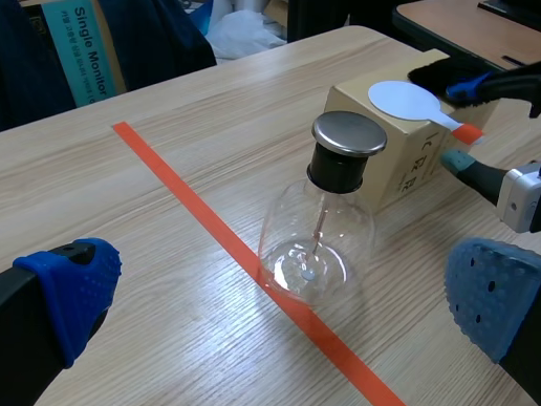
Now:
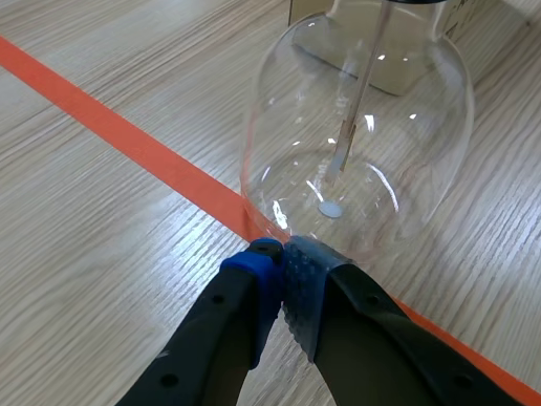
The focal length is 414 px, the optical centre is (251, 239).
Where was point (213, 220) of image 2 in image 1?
[240, 268]
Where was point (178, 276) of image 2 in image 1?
[216, 293]
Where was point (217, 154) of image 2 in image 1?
[252, 231]
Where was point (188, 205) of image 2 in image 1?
[229, 257]
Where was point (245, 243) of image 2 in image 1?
[255, 284]
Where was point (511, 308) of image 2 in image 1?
[394, 347]
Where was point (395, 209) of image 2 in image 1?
[343, 280]
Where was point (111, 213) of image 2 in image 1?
[187, 253]
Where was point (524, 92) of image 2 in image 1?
[454, 225]
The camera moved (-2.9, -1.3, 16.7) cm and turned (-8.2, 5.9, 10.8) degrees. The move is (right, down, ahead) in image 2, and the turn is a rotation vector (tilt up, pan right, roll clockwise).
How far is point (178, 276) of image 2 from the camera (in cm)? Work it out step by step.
Same point in image 1: (216, 293)
Lens distortion: small
Corrected for the turn = (216, 293) rotated by (8.2, -5.9, -10.8) degrees = (179, 244)
Parallax in y = 244 − 276 = -32 px
Pixels from centre = 244 − 239 = 5 px
Depth = (focal length × move down − pixels from centre × move ahead) / parallax = (414 × (-1.3) − 5 × 16.7) / (-32) = (-538.2 − 83.5) / (-32) = -621.7 / (-32) = 19.4 cm
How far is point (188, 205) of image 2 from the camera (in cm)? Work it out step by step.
Same point in image 1: (229, 257)
Lens distortion: small
Corrected for the turn = (229, 257) rotated by (8.2, -5.9, -10.8) degrees = (184, 206)
Parallax in x = 184 − 188 = -4 px, too small to triangulate
Estimated depth ≈ 21.7 cm
